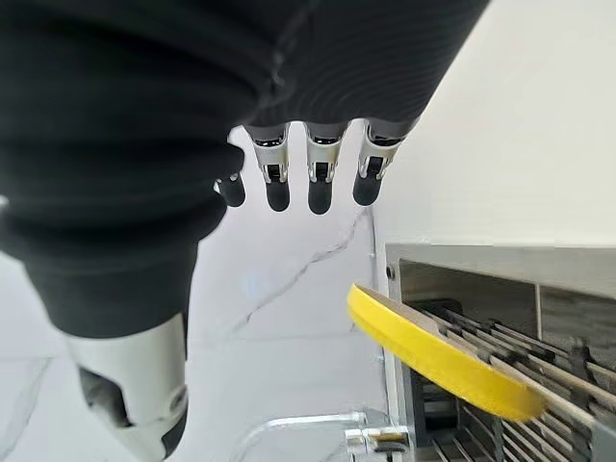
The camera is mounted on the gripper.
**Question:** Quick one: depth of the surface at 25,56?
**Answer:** 0.038 m

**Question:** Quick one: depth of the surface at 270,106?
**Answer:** 0.079 m

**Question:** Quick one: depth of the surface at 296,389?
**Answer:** 0.627 m

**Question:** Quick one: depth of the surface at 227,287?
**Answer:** 0.622 m

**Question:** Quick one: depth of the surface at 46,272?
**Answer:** 0.053 m

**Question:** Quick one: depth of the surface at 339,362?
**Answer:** 0.619 m

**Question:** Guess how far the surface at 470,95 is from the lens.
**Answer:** 0.232 m

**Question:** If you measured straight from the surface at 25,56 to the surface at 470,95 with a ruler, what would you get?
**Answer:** 0.273 m

